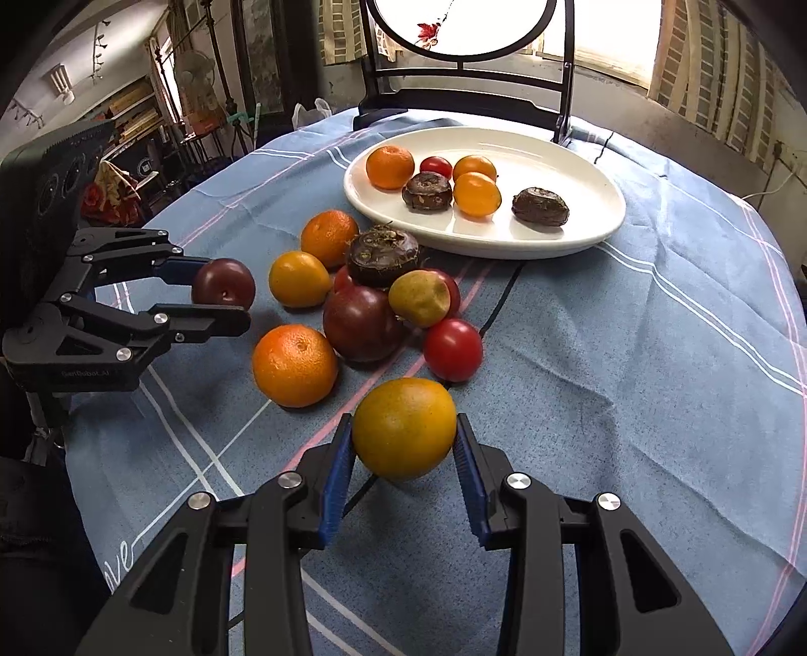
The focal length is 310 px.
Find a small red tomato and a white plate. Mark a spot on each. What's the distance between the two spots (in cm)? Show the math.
Small red tomato: at (452, 347), depth ≈ 14.1 cm
White plate: at (525, 162), depth ≈ 28.7 cm
Offset in the image plane ≈ 23.4 cm
Depth offset = 28.7 - 14.1 = 14.6 cm
Straight-line distance = sqrt(offset in the image plane^2 + depth offset^2) = sqrt(23.4^2 + 14.6^2) = 27.6 cm
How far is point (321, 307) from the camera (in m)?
0.195
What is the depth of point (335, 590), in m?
0.098
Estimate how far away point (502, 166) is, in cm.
28.9
